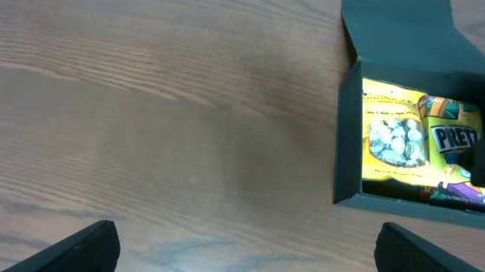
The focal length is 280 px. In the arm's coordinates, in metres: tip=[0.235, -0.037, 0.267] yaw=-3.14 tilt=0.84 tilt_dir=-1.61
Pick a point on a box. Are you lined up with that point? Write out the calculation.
Box: pixel (411, 52)
Where the gripper would land, going straight down: (234, 248)
Gap right in the picture ~ 0.248 m
Gap up in the picture ~ 0.262 m
Picture right, in the arm's axes = (cos(yaw), sin(yaw)) = (cos(-3.14), sin(-3.14)) = (-1.000, -0.002)
Picture up, in the arm's axes = (-sin(yaw), cos(yaw)) = (0.002, -1.000)
Move = gap right * picture right + gap up * picture up = 0.248 * (-1.000, -0.002) + 0.262 * (0.002, -1.000) = (-0.247, -0.262) m
Target = tip + move = (0.235, -0.037) + (-0.247, -0.262) = (-0.012, -0.299) m
Distance to move = sqrt((-0.247)**2 + (-0.262)**2) = 0.360 m
Lined up (within 0.02 m)? 0.360 >= 0.02, so no
